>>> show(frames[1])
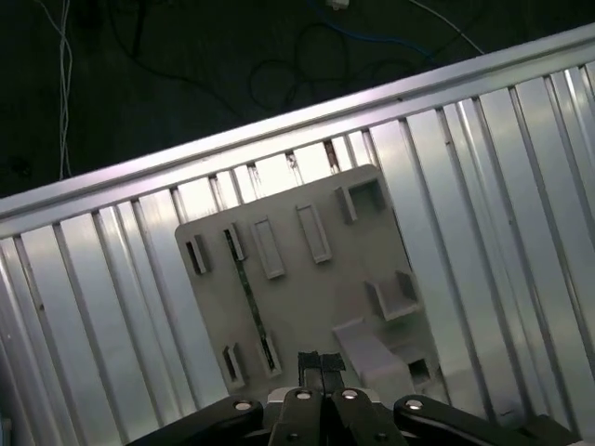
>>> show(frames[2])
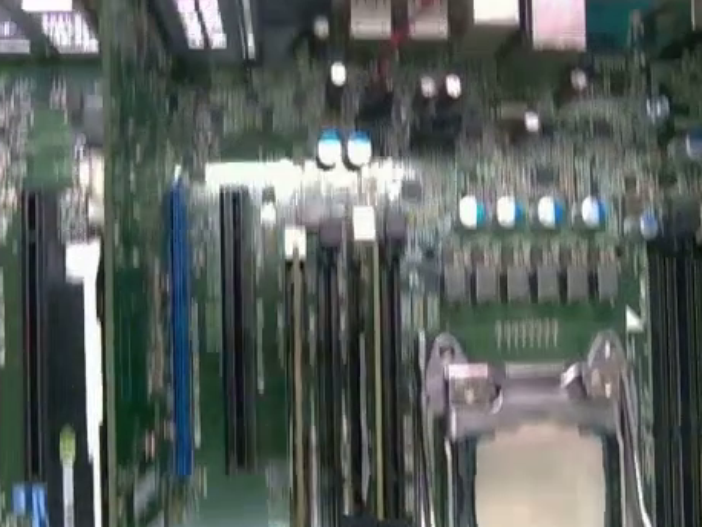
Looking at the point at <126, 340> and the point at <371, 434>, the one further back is the point at <371, 434>.
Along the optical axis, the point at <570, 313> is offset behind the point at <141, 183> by 6 centimetres.
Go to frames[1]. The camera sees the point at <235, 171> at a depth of 36 centimetres.
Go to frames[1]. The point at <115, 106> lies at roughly 117 centimetres from the camera.
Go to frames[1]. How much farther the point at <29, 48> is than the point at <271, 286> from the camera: 81 centimetres.
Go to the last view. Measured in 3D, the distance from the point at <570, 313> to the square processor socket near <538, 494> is 6 centimetres.
